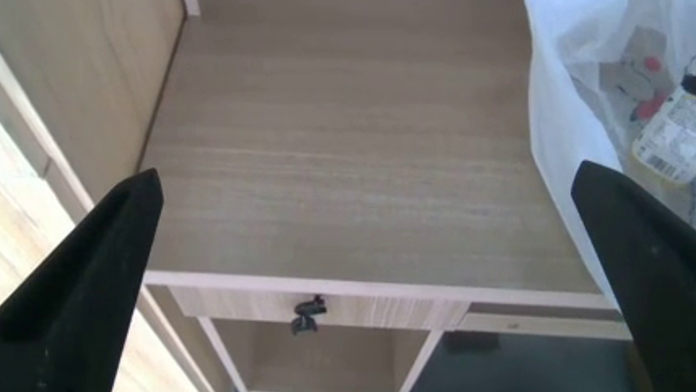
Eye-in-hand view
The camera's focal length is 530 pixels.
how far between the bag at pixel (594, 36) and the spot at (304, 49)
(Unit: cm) 30.4 centimetres.
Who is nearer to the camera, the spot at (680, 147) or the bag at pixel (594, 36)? The spot at (680, 147).
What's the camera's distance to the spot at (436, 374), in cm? 112.3 centimetres.
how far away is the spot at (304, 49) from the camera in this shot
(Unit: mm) 601 millimetres.
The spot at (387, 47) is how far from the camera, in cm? 61.0 centimetres.
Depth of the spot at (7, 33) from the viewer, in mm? 296 millimetres.
